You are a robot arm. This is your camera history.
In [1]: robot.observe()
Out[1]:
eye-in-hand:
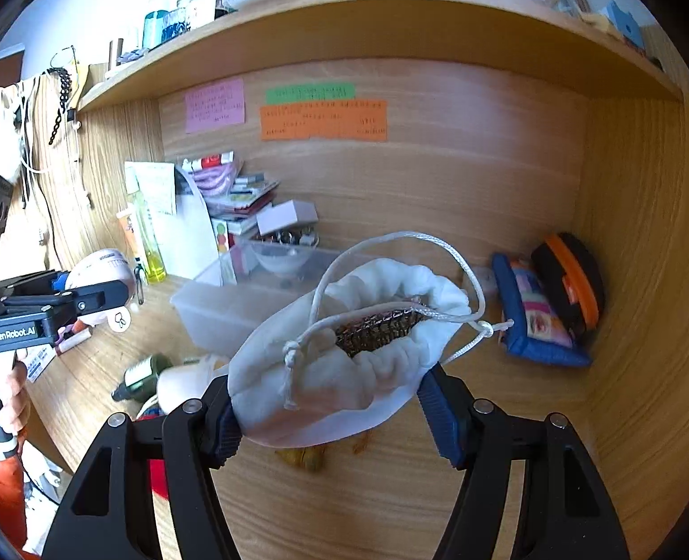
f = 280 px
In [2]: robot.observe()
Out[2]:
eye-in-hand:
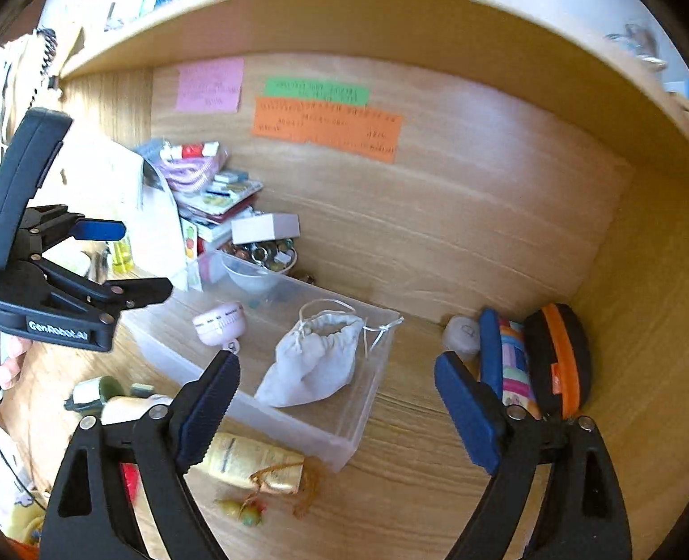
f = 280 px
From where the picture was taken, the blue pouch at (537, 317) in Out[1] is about 26.1 cm away.
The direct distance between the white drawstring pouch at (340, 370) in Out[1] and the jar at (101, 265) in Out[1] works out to 18.1 cm.
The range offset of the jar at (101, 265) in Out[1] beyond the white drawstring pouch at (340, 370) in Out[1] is 5.7 cm.
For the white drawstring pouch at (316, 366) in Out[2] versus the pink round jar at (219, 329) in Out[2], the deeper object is the pink round jar.
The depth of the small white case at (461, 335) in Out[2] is 36.1 cm.
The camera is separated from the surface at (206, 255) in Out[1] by 40.3 cm.
